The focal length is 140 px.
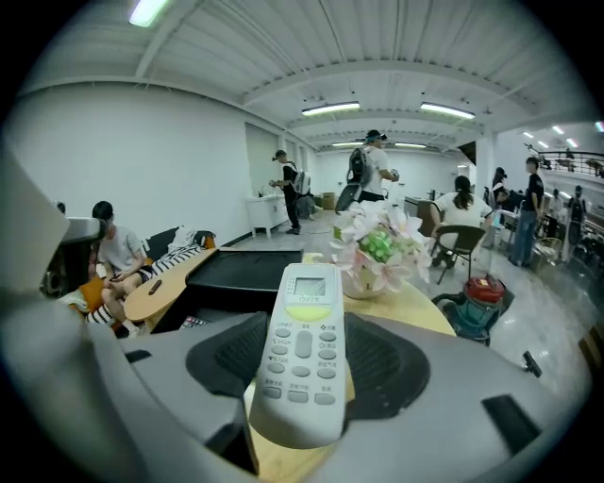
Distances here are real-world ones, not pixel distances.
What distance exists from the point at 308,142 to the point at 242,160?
3.37 metres

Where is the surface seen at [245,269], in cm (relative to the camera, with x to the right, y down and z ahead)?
(-12.8, 5.7, 29.7)

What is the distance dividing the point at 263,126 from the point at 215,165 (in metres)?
1.86

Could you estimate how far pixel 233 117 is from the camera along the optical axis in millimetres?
2075

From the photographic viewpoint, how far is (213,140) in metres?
1.86

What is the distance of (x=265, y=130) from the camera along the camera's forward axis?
3024 millimetres

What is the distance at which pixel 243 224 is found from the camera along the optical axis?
2.79 m

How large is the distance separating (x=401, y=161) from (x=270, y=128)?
4.84 m

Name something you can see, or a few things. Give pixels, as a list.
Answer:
- remote control (302, 331)

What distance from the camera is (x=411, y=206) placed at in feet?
6.93

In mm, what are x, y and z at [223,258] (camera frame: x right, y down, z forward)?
(-210, 38, 340)

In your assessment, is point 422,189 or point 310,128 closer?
point 310,128

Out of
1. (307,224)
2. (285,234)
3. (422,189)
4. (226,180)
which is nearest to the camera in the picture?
(226,180)

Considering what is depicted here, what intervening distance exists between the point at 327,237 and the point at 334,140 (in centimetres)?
425.2

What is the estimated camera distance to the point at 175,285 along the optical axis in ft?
2.45

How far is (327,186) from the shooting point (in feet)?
18.79

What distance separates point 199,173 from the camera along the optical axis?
1788 mm

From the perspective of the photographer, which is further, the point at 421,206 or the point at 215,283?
the point at 421,206
